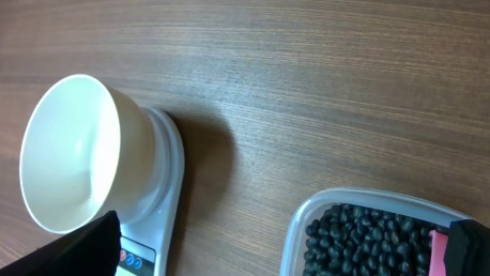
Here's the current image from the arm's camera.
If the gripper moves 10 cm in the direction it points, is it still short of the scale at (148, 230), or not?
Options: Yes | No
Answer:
Yes
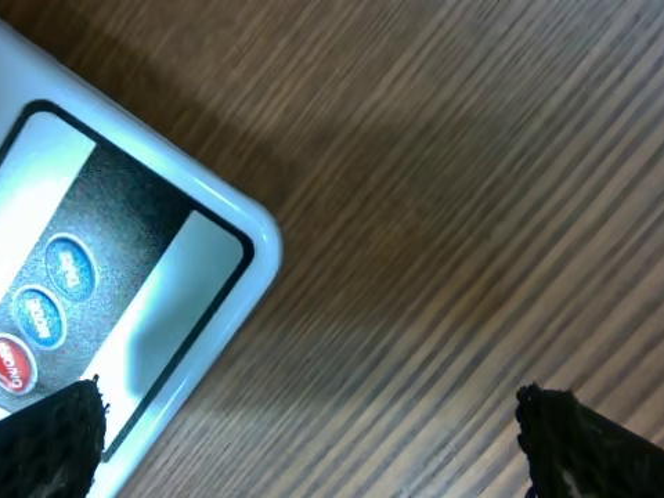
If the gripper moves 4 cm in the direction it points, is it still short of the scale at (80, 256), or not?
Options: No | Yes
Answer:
No
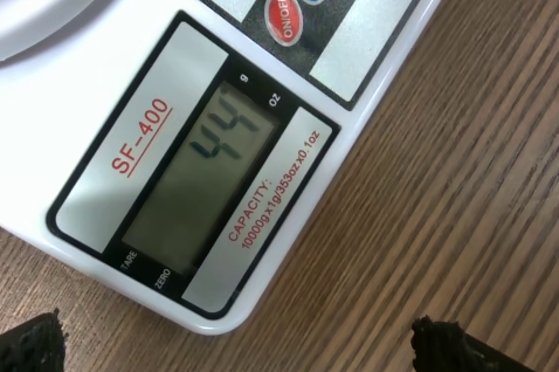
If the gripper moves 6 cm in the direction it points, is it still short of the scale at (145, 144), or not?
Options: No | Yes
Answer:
No
